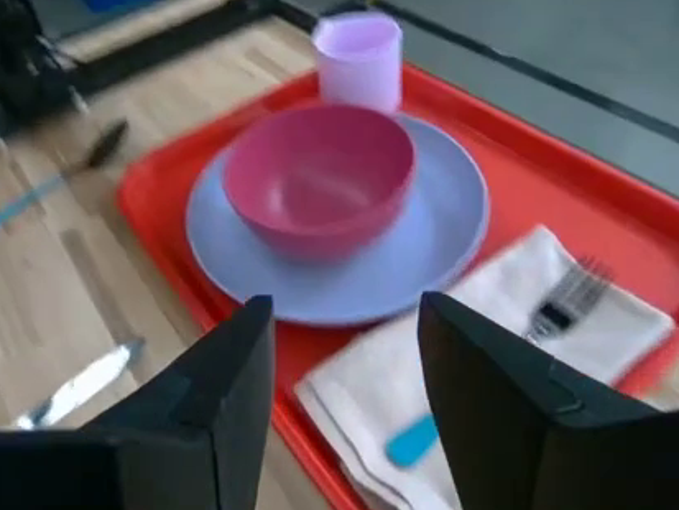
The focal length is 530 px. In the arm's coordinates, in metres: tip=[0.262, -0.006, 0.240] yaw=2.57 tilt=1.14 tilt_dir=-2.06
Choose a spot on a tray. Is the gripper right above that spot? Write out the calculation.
Tray: pixel (646, 239)
Spot straight below the gripper: below the picture
Gap right in the picture: about 0.227 m
Gap up in the picture: about 0.224 m
Picture right, in the arm's axes = (cos(yaw), sin(yaw)) = (cos(2.57), sin(2.57)) = (-0.841, 0.541)
Picture up, in the arm's axes = (-sin(yaw), cos(yaw)) = (-0.541, -0.841)
Move = gap right * picture right + gap up * picture up = 0.227 * (-0.841, 0.541) + 0.224 * (-0.541, -0.841) = (-0.312, -0.066) m
Goal = tip + move = (0.262, -0.006) + (-0.312, -0.066) = (-0.050, -0.072) m
Distance to move = sqrt((-0.312)^2 + (-0.066)^2) = 0.319 m
Lined up (within 0.02 m)? 0.319 >= 0.02, so no
